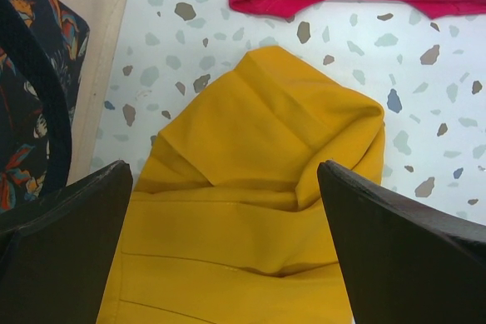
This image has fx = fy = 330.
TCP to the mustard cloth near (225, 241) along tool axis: 0.5 in
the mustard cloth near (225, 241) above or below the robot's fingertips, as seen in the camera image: below
